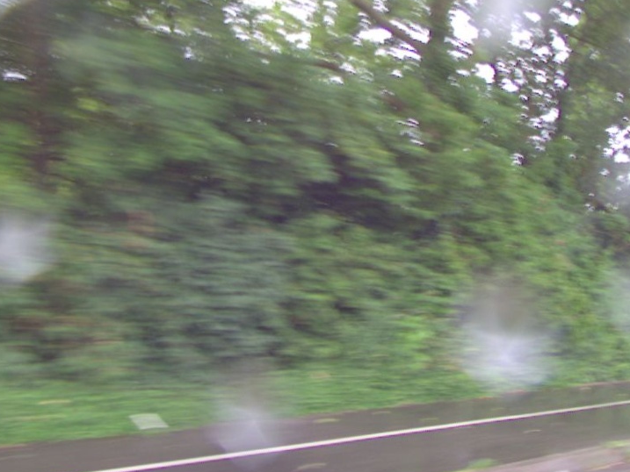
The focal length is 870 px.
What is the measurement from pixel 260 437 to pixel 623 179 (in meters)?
24.1

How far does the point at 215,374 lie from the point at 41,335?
6.82 feet

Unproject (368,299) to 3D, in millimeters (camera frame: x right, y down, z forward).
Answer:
(721, 863, 12266)

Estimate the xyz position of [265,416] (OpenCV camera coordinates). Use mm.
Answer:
(-572, 1982, 9826)

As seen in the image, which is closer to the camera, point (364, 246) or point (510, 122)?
point (364, 246)

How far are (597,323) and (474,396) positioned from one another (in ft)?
16.8

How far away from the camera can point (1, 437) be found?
7.65 meters

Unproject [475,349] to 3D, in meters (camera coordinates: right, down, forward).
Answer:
(2.47, 1.72, 13.77)

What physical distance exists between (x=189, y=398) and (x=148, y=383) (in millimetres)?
468

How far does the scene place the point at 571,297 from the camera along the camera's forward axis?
15.2m

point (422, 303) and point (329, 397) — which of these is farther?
point (422, 303)

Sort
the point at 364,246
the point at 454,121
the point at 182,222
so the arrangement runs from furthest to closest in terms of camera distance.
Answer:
1. the point at 454,121
2. the point at 364,246
3. the point at 182,222

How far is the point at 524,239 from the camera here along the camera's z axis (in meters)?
14.6

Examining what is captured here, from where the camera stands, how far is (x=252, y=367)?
11.0 metres

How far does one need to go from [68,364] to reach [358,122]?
5782 mm

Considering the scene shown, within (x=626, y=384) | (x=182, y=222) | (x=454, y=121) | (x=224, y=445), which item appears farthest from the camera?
(x=626, y=384)

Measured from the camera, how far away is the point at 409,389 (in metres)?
11.8

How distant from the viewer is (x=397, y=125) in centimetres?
1309

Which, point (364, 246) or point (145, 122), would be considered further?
point (364, 246)

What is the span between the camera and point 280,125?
11.2 metres

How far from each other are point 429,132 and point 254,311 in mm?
4014

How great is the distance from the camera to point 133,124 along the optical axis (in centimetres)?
1023

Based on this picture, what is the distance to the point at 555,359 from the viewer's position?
48.1 ft
